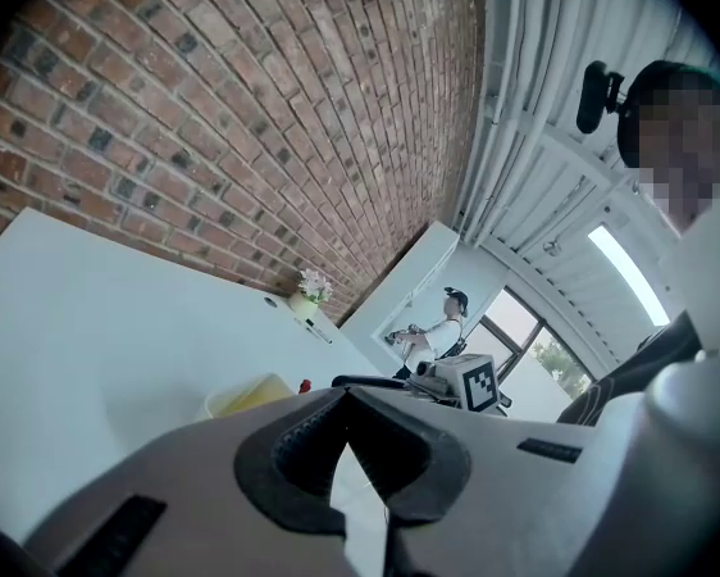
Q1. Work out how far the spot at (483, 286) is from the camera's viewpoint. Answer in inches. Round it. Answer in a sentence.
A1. Along the camera's viewing axis, the spot at (483, 286) is 101 inches out.

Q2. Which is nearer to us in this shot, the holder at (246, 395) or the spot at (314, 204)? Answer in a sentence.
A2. Of the holder at (246, 395) and the spot at (314, 204), the one in front from the camera's view is the holder at (246, 395).

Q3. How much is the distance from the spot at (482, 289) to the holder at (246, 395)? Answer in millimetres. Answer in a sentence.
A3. The holder at (246, 395) lies at a distance from the spot at (482, 289) of about 3033 millimetres.

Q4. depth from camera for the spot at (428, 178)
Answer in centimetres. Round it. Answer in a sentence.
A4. The spot at (428, 178) appears at a camera distance of 116 centimetres.

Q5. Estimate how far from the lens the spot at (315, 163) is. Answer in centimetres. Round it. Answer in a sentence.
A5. The camera is separated from the spot at (315, 163) by 54 centimetres.

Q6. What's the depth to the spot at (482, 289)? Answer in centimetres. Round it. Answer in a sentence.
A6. In this image, the depth of the spot at (482, 289) is roughly 255 centimetres.

